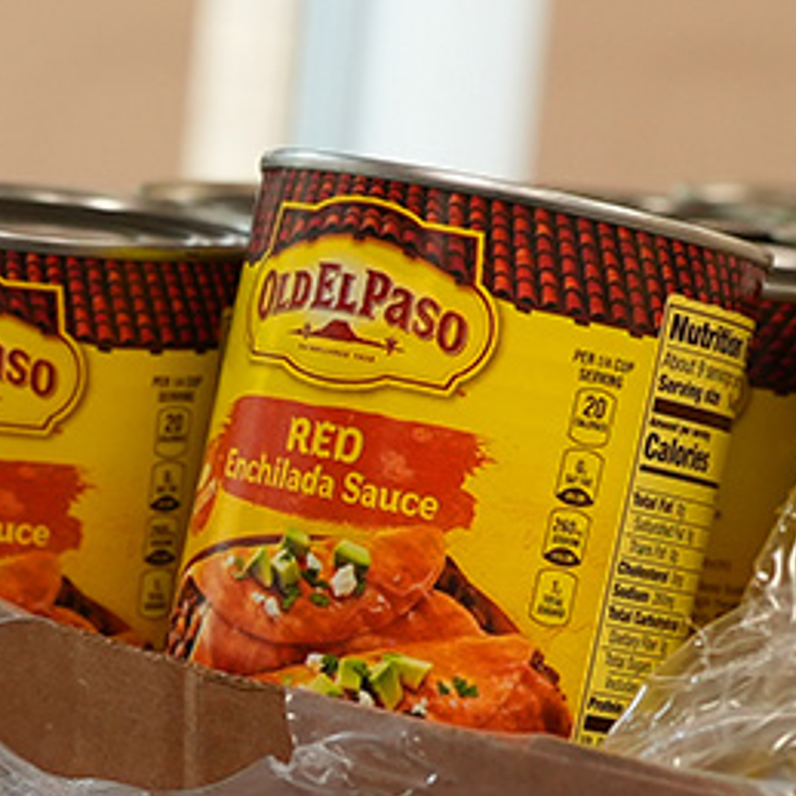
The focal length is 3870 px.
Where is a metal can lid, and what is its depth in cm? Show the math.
Location: (517, 198)
Endpoints: (265, 155), (763, 247)
Size in pixels = sqrt((763 - 265)**2 + (247 - 155)**2) = 506 px
Physical size ~ 8.7 cm
Depth = focal length * physical size / size in pixels = 3870 * 8.7 / 506 = 66.5 cm
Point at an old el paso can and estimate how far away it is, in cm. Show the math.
Location: (462, 447)
Endpoints: (308, 686), (616, 207)
Size in pixels = sqrt((616 - 308)**2 + (686 - 207)**2) = 569 px
Physical size ~ 9.8 cm
Depth = focal length * physical size / size in pixels = 3870 * 9.8 / 569 = 66.7 cm
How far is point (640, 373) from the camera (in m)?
0.659
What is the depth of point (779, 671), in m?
0.660
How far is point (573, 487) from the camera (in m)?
0.661
